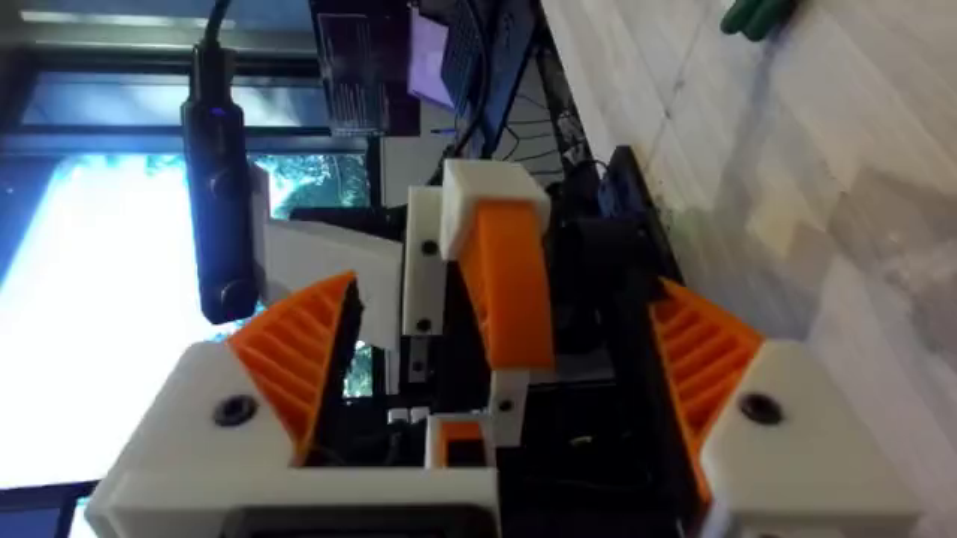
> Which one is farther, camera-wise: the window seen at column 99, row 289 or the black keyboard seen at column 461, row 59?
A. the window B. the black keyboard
A. the window
